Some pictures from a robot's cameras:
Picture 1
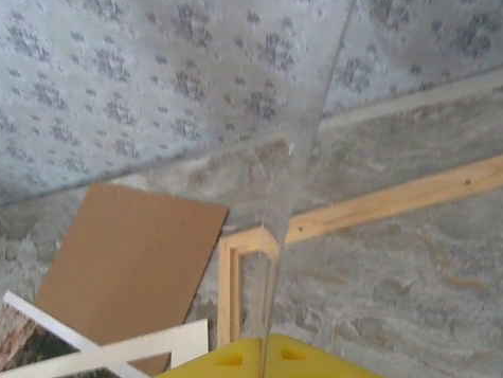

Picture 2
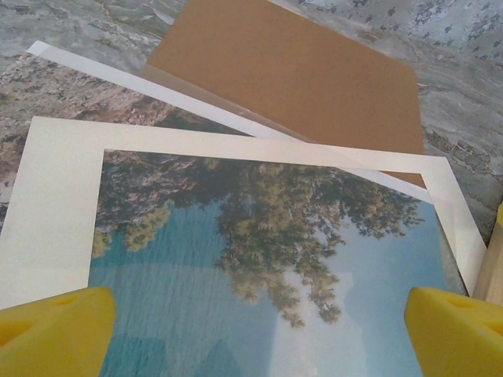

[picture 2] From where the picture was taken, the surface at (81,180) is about 0.212 meters away.
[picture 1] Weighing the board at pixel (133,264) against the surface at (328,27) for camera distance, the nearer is the surface at (328,27).
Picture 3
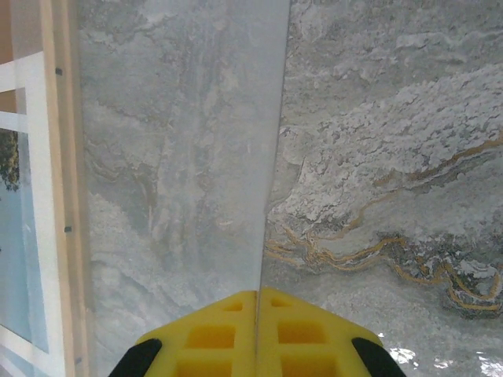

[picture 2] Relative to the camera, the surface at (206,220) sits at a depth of 0.227 meters.
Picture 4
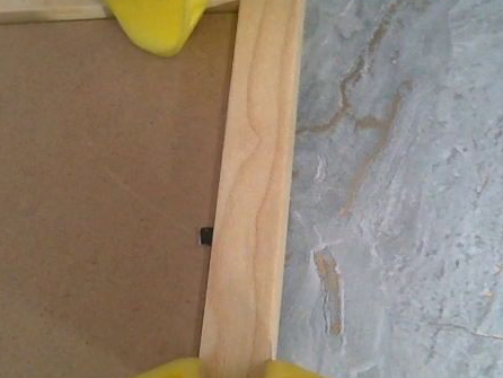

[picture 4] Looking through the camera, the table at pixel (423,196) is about 0.131 meters away.
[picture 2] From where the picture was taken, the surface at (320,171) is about 0.284 meters away.
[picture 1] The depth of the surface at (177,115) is 0.528 meters.
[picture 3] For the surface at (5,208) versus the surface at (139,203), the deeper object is the surface at (5,208).
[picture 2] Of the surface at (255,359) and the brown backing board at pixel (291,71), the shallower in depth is the surface at (255,359).
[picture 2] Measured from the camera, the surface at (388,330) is 0.230 meters away.
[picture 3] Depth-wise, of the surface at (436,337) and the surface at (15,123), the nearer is the surface at (436,337).
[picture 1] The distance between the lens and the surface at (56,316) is 0.583 meters.
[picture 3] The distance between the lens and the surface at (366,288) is 0.143 meters.
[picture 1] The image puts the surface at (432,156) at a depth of 0.387 meters.
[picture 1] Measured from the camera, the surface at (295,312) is 0.390 meters away.
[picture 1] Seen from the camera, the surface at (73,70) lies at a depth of 0.473 meters.
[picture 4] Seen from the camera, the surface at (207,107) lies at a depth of 0.132 meters.
